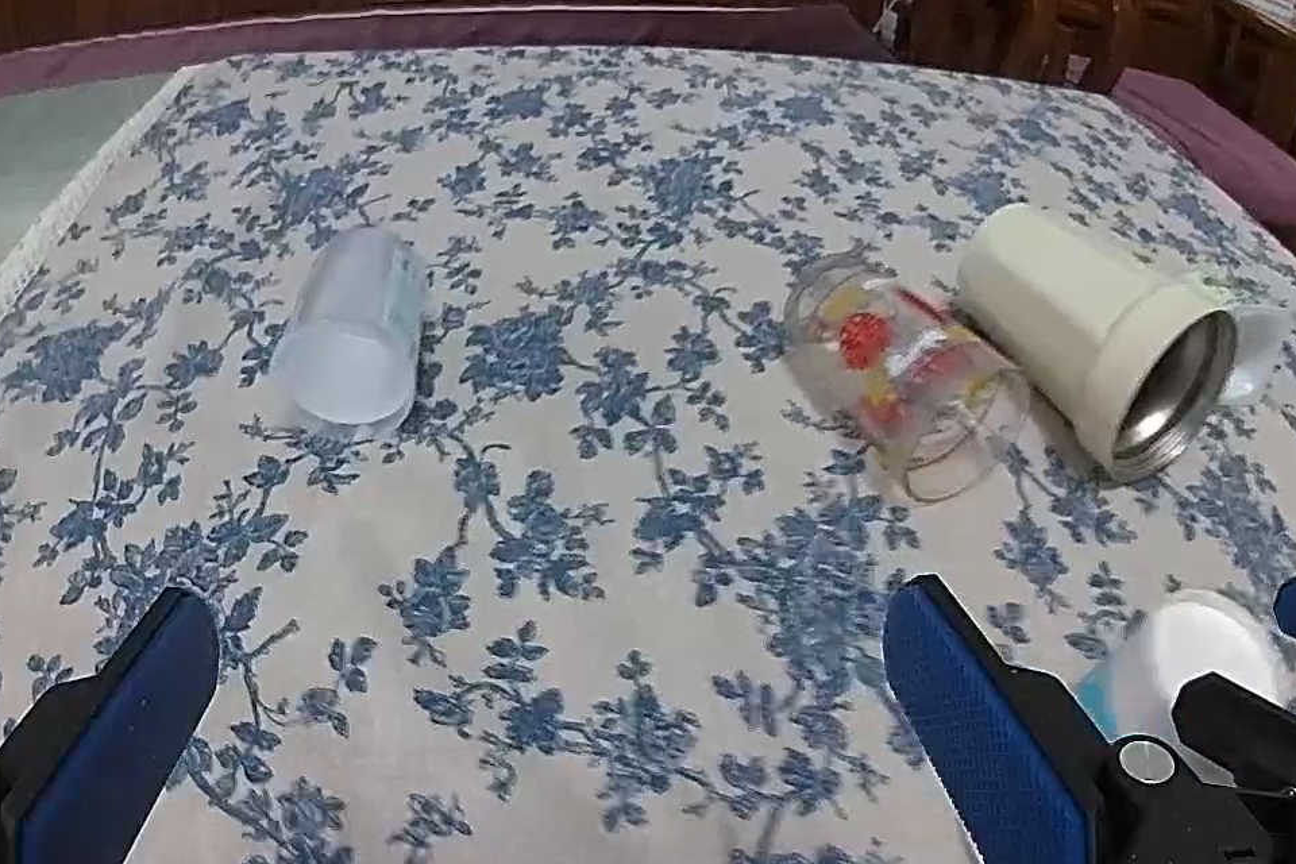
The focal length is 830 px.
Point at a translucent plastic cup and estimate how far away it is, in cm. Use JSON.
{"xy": [353, 330], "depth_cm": 32.3}
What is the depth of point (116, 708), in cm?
8.0
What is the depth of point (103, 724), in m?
0.077
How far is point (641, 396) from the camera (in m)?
0.361
